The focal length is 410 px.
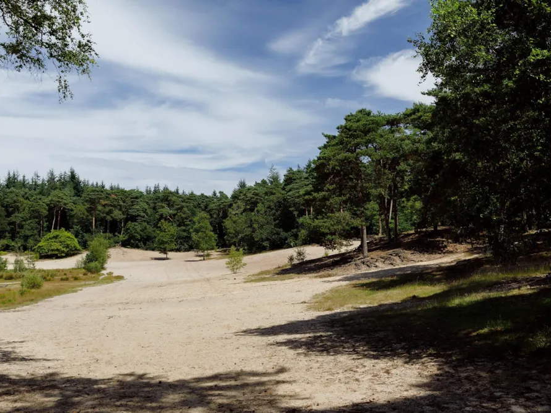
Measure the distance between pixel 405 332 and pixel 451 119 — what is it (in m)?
5.76

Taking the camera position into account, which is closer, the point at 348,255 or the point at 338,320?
the point at 338,320

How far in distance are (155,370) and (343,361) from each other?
4.29 metres

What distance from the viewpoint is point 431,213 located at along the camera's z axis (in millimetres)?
21643

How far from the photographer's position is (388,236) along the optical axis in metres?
42.5

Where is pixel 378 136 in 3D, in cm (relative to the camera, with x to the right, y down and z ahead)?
(888, -604, 3568)

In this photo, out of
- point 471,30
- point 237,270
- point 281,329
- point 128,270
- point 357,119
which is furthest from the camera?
point 128,270

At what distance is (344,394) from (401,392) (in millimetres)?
908

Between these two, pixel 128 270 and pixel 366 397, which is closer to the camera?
pixel 366 397

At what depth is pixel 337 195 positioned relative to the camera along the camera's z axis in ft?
127

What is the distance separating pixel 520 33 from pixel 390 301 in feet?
39.1

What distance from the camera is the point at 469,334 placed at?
9799 mm

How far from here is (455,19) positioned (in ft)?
29.0

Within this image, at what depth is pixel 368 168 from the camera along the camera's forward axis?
35955mm

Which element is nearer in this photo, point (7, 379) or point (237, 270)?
point (7, 379)

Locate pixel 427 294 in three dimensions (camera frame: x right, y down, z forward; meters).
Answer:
(6.40, 3.71, 17.42)

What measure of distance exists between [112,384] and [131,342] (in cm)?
553

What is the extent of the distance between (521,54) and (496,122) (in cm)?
138

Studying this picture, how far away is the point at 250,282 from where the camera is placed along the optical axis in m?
38.7

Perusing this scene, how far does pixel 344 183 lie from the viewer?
38.5 m

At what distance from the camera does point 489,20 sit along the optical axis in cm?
831

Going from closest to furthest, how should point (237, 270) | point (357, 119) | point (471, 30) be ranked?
1. point (471, 30)
2. point (357, 119)
3. point (237, 270)

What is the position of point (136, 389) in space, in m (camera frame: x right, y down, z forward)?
(-2.64, 3.48, 7.85)
